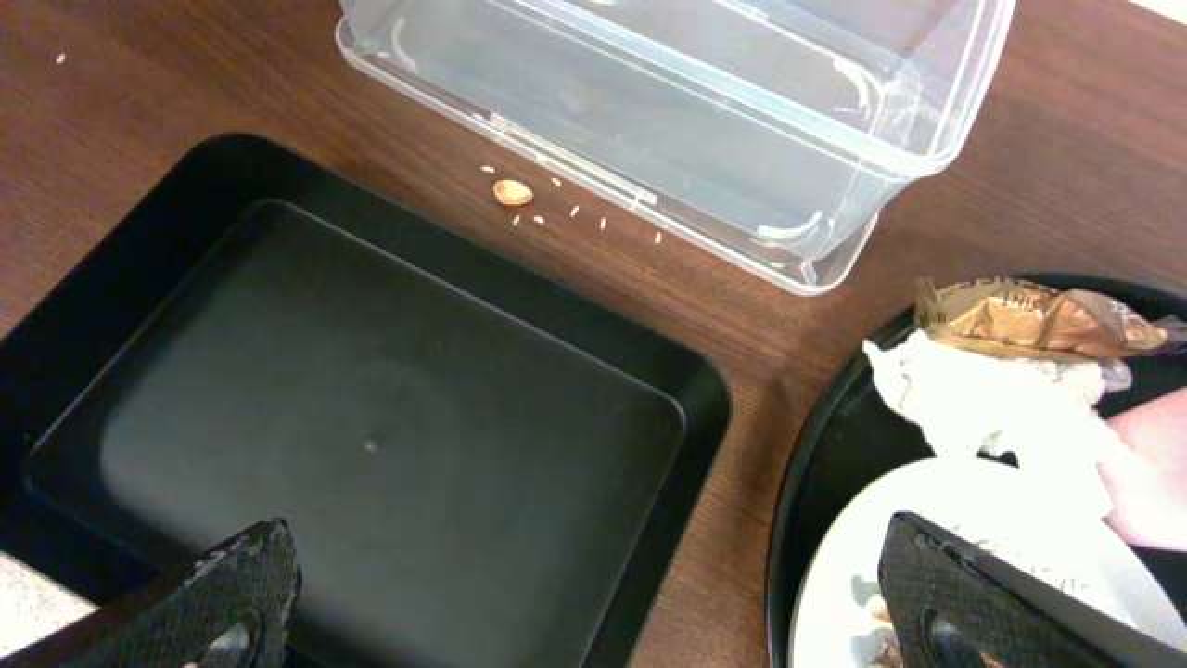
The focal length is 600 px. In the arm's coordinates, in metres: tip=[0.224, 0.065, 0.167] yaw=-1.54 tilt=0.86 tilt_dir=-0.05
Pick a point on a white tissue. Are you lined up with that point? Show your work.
White tissue: pixel (995, 407)
Where the gripper would land, going straight down: (554, 572)
Error right in the picture ≈ 0.198 m
Error up in the picture ≈ 0.072 m
Picture right, in the arm's axes = (cos(yaw), sin(yaw)) = (cos(-1.54), sin(-1.54)) = (0.031, -1.000)
Picture up, in the arm's axes = (-sin(yaw), cos(yaw)) = (1.000, 0.031)
Move = error right * picture right + error up * picture up = 0.198 * (0.031, -1.000) + 0.072 * (1.000, 0.031) = (0.078, -0.196) m
Target = tip + move = (0.224, 0.065) + (0.078, -0.196) = (0.302, -0.131) m
Distance to move = sqrt(0.078^2 + (-0.196)^2) = 0.211 m
Lined up (within 0.02 m)? 0.211 >= 0.02, so no
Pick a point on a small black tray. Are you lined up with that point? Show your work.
Small black tray: pixel (293, 360)
Where the gripper would land, going straight down: (554, 572)
Error right in the picture ≈ -0.124 m
Error up in the picture ≈ 0.091 m
Picture right, in the arm's axes = (cos(yaw), sin(yaw)) = (cos(-1.54), sin(-1.54)) = (0.031, -1.000)
Picture up, in the arm's axes = (-sin(yaw), cos(yaw)) = (1.000, 0.031)
Move = error right * picture right + error up * picture up = -0.124 * (0.031, -1.000) + 0.091 * (1.000, 0.031) = (0.087, 0.127) m
Target = tip + move = (0.224, 0.065) + (0.087, 0.127) = (0.311, 0.192) m
Distance to move = sqrt(0.087^2 + 0.127^2) = 0.154 m
Lined up (within 0.02 m)? 0.154 >= 0.02, so no
